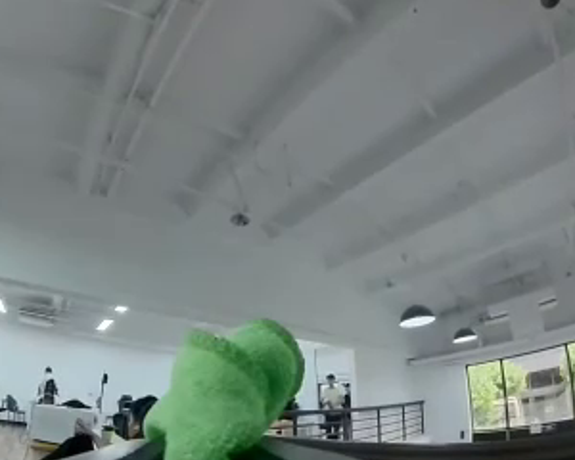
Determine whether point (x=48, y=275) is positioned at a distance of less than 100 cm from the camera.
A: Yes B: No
B
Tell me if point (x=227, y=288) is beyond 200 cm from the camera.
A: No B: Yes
B
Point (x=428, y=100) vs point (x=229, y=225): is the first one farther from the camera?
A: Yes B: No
B
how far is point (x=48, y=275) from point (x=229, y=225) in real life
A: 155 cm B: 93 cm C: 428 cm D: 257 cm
D
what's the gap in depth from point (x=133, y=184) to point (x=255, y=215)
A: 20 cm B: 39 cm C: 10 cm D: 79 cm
D
